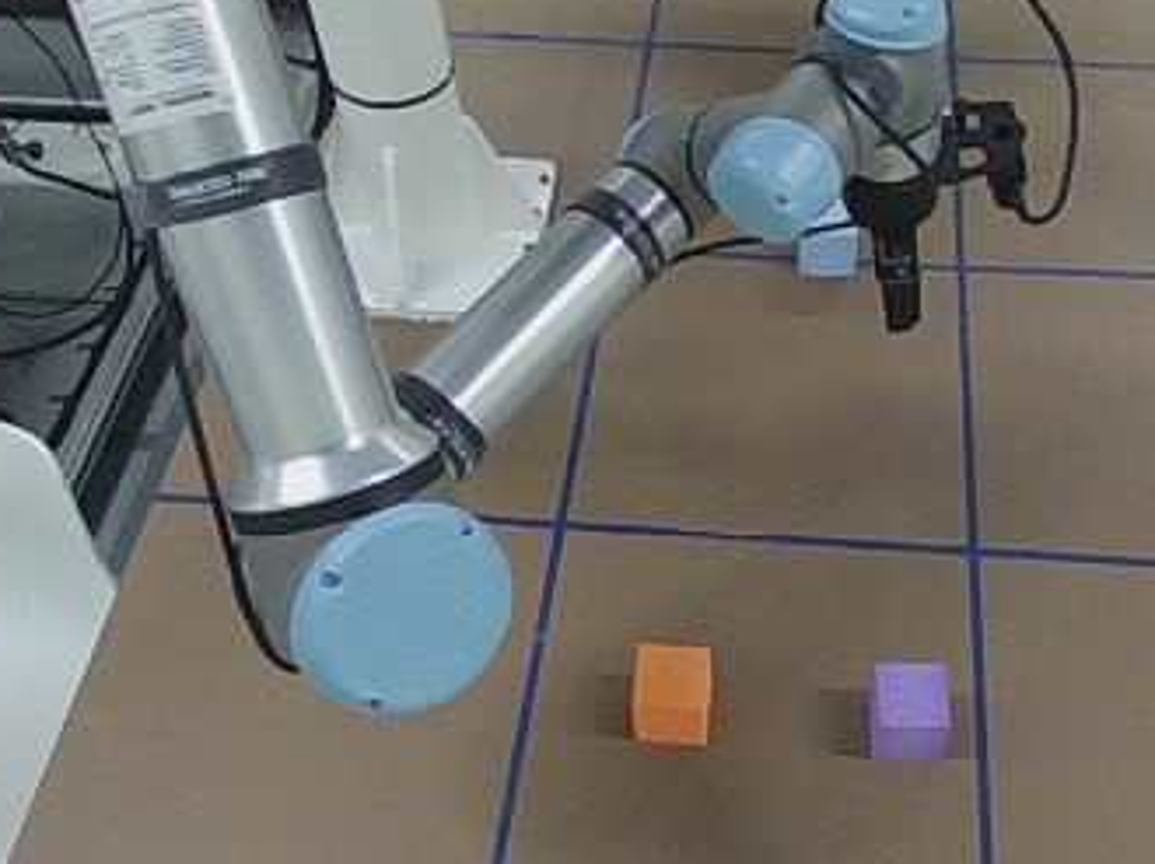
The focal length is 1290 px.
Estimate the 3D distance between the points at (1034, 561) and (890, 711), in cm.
25.6
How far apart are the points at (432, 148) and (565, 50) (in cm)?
45.6
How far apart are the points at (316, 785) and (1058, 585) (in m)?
0.689
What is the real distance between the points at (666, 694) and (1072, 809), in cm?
35.2
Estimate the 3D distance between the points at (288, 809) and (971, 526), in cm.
67.2
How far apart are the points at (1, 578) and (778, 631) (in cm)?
101.4
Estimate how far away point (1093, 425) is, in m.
1.321
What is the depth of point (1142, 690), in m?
1.145
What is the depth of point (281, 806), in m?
1.079
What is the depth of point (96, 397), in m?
2.295
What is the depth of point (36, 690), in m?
1.599
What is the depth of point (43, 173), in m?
2.628
